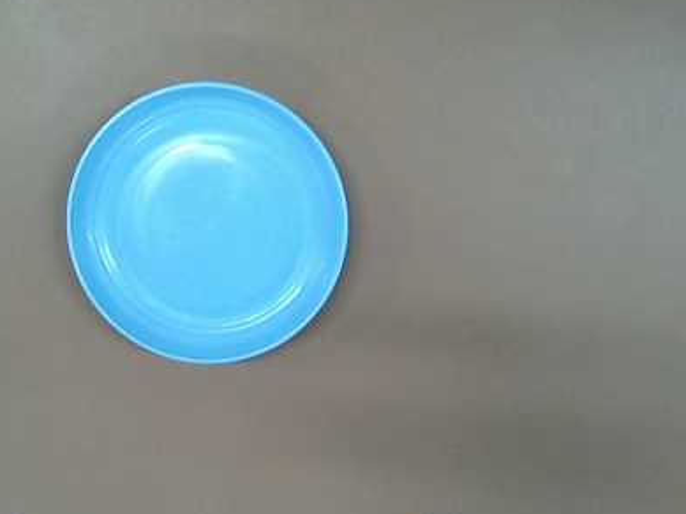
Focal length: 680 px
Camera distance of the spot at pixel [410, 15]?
About 495 mm

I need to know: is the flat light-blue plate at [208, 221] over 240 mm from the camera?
Yes

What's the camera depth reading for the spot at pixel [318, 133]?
About 499 mm

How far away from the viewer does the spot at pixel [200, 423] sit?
About 519 mm

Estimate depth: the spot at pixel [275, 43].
About 488 mm

